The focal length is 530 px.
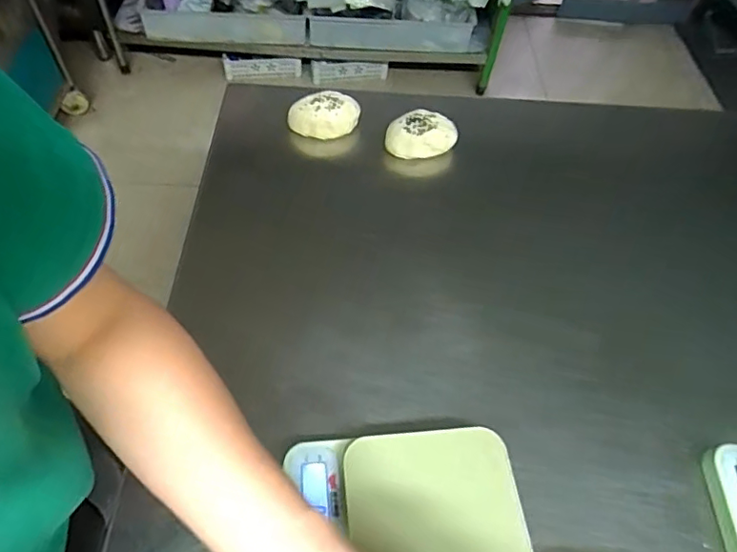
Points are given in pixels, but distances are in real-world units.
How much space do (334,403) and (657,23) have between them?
247.1cm

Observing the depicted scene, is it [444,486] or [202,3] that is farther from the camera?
[202,3]

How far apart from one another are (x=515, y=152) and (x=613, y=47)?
1.953 metres

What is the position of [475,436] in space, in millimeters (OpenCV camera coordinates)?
(90, 135, 465)

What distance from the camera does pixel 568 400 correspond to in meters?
0.534

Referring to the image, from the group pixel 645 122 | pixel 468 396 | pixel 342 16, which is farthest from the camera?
pixel 342 16

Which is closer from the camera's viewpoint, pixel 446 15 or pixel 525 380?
pixel 525 380

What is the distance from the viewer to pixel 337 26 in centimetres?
180.9

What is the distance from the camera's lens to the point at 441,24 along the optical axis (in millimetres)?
1862

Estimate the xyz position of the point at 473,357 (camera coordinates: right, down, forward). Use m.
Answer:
(0.105, 0.082, 0.551)

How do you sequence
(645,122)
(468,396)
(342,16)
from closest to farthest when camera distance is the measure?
(468,396) → (645,122) → (342,16)

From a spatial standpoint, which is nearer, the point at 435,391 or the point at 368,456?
the point at 368,456

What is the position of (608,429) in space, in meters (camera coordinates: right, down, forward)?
(0.225, 0.143, 0.521)

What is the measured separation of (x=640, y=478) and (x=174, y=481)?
1.325 ft

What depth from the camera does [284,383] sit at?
53.5 centimetres

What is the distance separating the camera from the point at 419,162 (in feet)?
2.263

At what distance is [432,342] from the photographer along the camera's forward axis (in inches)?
21.92

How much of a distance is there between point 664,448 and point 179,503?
42.8 centimetres

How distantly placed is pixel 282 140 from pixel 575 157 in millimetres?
428

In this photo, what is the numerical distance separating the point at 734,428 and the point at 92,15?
2122 mm

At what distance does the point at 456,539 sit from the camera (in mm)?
431

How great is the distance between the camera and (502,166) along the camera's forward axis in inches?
32.63

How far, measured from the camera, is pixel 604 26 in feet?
7.531
